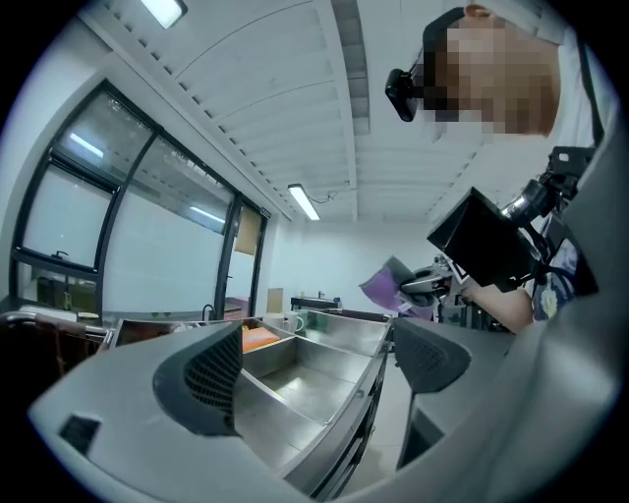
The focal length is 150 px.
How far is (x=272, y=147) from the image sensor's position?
1.761 metres

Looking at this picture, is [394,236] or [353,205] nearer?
[353,205]

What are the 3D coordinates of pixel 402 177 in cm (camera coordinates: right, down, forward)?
(137.4, -117.2, 204.0)

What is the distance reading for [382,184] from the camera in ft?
7.523

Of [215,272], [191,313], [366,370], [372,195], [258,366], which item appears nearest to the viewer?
[366,370]

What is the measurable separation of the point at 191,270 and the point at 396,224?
408.8cm

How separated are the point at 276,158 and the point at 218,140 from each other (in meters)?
0.844

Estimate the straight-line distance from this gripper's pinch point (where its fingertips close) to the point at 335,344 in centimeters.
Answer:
57.1

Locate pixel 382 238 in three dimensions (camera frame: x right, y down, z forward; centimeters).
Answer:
(154.8, -28.5, 328.7)

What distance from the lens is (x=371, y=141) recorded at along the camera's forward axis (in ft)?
5.001

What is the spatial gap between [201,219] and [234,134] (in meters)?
1.264

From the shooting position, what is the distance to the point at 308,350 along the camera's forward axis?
358 millimetres

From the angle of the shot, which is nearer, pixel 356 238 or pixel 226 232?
pixel 226 232

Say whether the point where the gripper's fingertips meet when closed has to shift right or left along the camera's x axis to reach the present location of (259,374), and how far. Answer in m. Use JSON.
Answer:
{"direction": "left", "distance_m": 0.140}

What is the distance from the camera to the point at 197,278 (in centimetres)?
176.2

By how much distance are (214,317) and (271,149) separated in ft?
8.740

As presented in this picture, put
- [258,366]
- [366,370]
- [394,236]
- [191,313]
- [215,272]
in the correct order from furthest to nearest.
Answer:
[394,236]
[215,272]
[191,313]
[258,366]
[366,370]

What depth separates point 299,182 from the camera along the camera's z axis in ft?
8.275

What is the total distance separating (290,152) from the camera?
1.848 metres

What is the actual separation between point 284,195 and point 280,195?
0.089 m

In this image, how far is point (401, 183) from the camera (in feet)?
7.136

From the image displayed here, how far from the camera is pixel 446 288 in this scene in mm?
275

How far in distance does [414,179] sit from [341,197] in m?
1.387

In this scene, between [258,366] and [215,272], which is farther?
[215,272]

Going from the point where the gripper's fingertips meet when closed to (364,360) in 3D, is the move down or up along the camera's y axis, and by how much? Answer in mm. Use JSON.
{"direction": "down", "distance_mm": 195}

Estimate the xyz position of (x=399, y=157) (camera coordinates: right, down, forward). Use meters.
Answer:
(1.131, -1.268, 1.676)

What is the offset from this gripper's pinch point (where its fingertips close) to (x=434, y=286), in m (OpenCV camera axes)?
(0.266, 0.030, 0.176)
